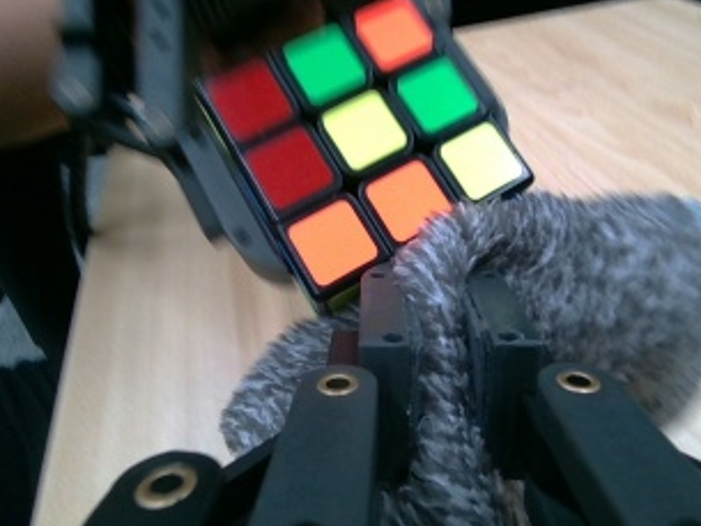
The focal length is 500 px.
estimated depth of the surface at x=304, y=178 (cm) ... 13.1
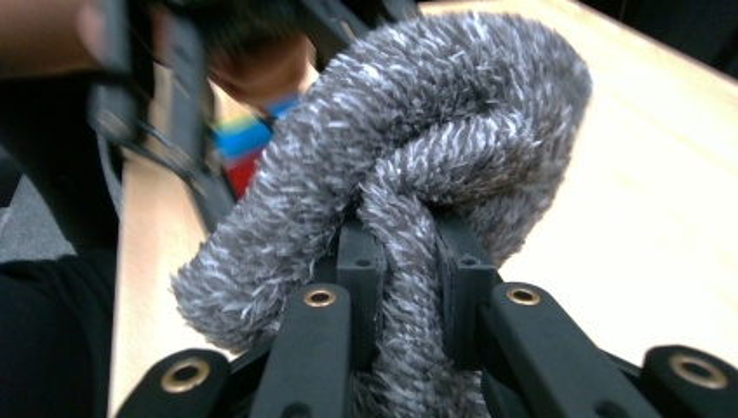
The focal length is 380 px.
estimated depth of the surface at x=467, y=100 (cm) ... 8.4
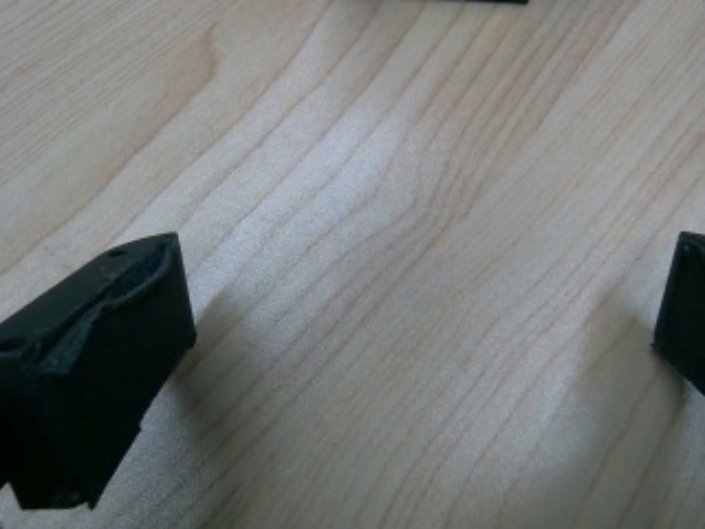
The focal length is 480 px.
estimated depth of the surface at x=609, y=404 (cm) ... 8.6
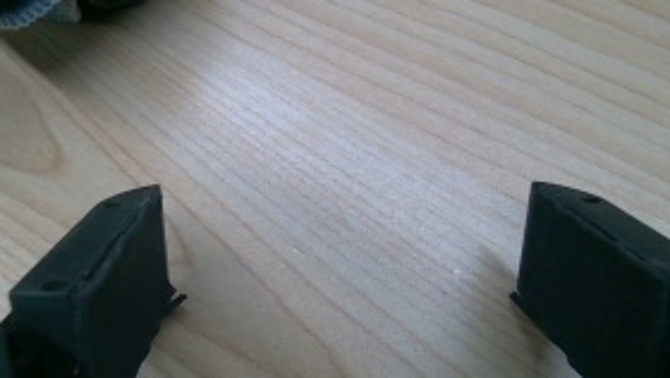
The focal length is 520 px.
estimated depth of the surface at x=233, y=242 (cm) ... 11.5
